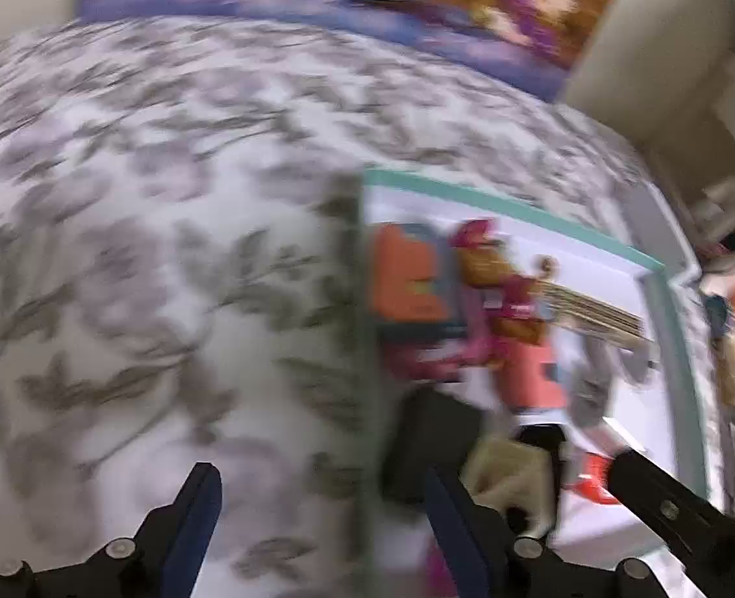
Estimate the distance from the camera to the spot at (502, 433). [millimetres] 201 mm, roughly.
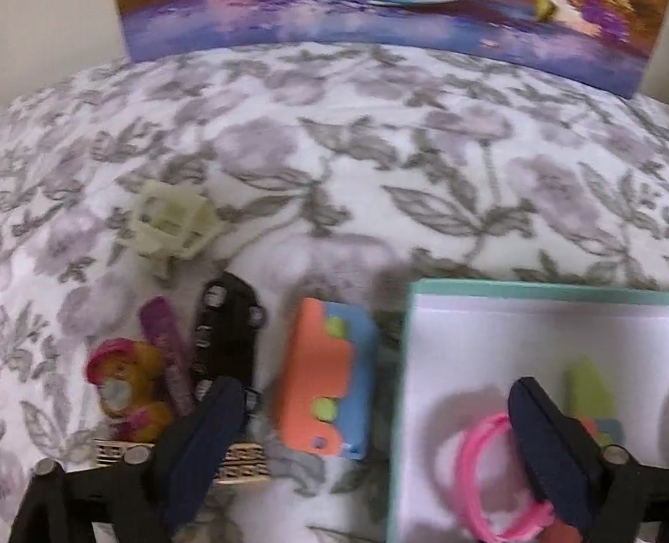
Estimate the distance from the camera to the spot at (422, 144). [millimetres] 233 mm, roughly.
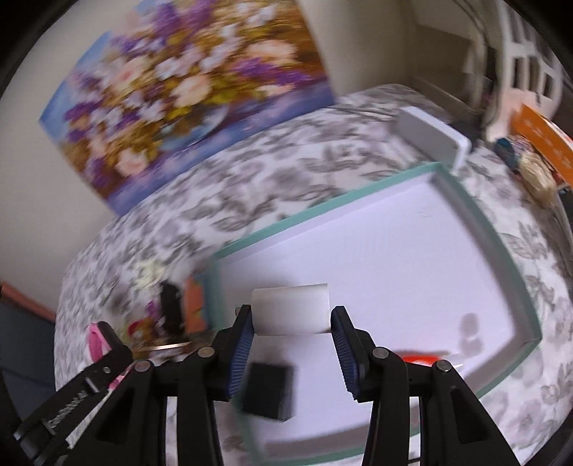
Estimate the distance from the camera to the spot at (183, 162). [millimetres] 396 mm, roughly.
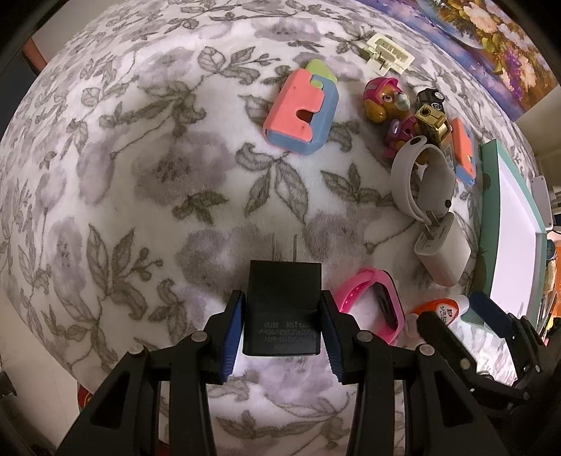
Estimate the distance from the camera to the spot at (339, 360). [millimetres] 69 mm, roughly.
